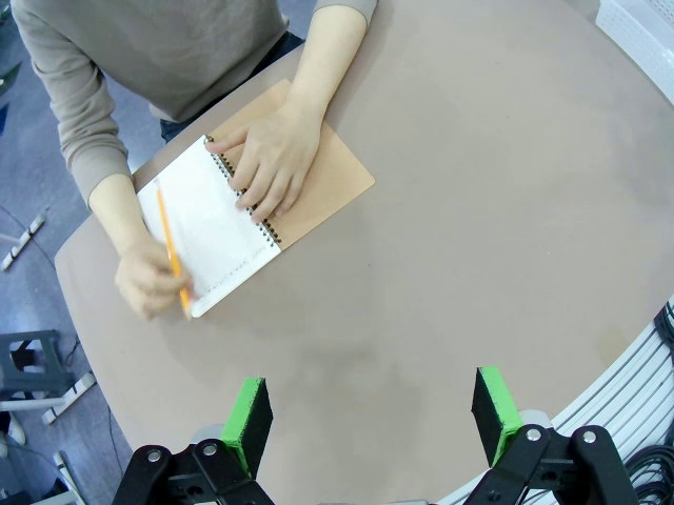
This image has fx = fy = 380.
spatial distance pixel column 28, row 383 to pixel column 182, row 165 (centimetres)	152.0
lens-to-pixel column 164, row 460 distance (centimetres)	8.5
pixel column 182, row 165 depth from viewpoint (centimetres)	49.6
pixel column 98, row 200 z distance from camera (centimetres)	45.4
